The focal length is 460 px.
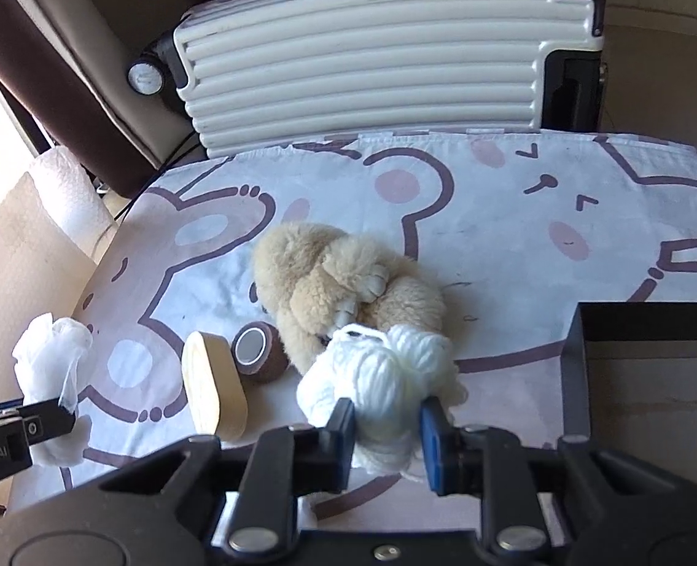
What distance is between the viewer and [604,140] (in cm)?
41.2

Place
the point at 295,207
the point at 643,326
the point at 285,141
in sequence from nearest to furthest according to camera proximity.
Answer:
the point at 643,326, the point at 295,207, the point at 285,141

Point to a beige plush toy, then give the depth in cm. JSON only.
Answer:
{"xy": [346, 287], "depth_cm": 29.7}

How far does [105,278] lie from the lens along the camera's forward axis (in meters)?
0.483

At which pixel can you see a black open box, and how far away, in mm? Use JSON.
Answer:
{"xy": [689, 391], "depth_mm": 248}

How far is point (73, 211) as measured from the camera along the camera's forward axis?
1.649 ft

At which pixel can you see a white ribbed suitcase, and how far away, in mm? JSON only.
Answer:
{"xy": [382, 54], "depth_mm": 422}

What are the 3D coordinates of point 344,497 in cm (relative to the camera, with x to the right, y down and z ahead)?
(-0.5, 13.8, 27.4)

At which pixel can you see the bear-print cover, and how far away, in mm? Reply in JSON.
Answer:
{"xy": [567, 213], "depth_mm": 376}

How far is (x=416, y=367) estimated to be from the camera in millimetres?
128

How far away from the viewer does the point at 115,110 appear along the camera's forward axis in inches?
19.22

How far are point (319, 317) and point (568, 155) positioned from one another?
1.019 ft

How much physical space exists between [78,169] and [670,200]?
2.118 feet

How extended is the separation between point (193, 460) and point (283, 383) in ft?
0.856

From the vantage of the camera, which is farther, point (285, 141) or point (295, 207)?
point (285, 141)

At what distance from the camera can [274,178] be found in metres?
0.489

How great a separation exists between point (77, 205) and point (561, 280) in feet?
1.800

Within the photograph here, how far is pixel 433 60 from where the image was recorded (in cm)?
41.9

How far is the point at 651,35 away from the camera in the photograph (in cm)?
91.8

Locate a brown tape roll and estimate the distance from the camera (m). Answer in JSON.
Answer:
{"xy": [255, 352], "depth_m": 0.331}

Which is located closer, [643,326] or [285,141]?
[643,326]

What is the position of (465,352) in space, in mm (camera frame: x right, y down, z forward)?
(83, 49, 318)
